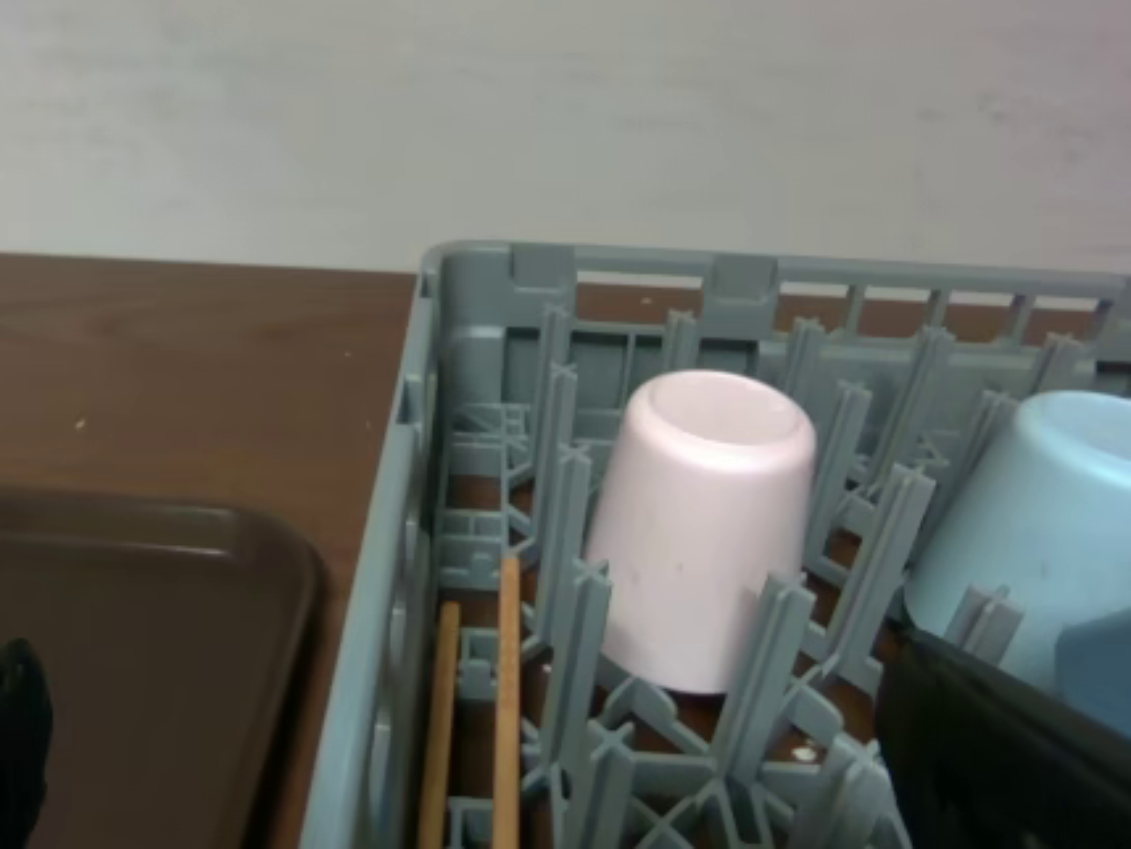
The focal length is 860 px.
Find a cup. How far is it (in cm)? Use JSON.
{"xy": [702, 520], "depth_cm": 24.3}
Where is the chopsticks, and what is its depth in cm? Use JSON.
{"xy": [507, 734], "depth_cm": 26.3}
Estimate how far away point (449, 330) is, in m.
0.40
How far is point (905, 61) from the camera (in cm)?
51.9
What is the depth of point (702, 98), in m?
0.54
